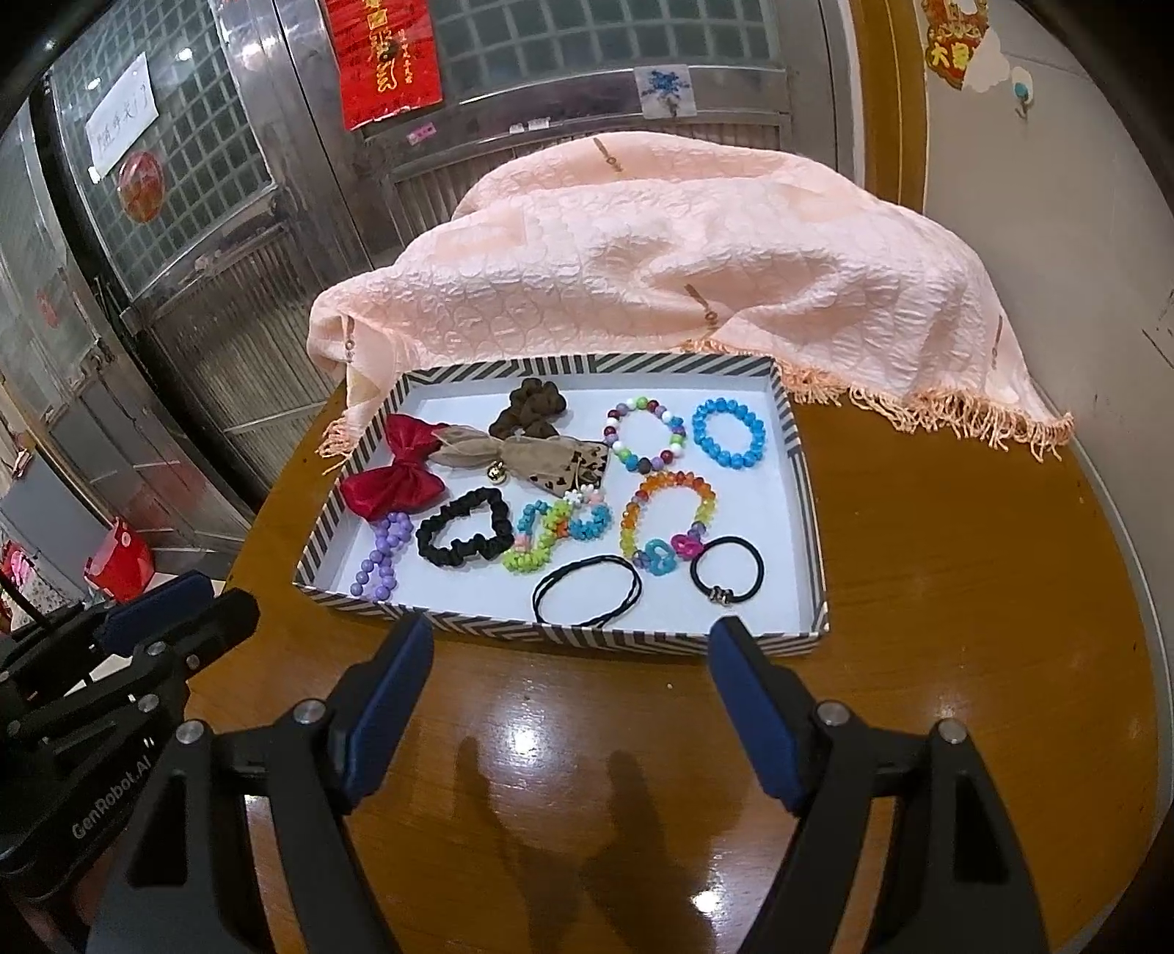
Suppose the lens faces south horizontally: is the tray at (764,505) more to the east or west of the image centre?
west
Is the red bow farther from the left or right edge of the photo?
right
